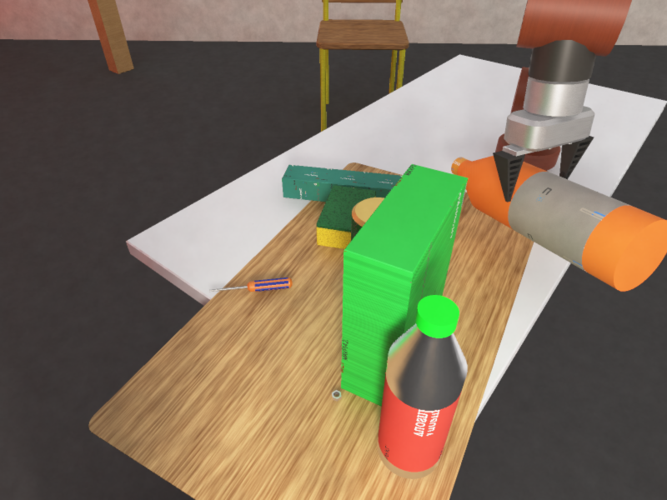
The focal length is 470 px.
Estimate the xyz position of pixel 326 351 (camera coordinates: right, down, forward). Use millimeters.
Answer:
(-8, 121, 557)

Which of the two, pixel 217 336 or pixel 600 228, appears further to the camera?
pixel 217 336

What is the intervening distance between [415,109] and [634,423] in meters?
0.994

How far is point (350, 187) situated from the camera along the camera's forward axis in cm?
75.5

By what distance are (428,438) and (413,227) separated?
18.0 cm

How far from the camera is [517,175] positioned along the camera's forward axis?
0.575 metres

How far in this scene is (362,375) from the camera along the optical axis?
0.483 m

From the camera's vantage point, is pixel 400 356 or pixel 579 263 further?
pixel 579 263

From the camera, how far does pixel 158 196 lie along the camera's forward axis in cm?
202.5

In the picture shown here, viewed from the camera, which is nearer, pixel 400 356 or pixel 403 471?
pixel 400 356

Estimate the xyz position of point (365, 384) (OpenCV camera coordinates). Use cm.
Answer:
(3.4, 14.2, 49.0)

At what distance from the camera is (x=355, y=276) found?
15.70 inches

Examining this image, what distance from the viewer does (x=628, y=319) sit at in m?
1.490

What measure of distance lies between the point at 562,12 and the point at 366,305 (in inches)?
14.16

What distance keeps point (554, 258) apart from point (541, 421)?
2.385 ft

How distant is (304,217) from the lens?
2.498ft

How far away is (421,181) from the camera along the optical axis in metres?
0.467

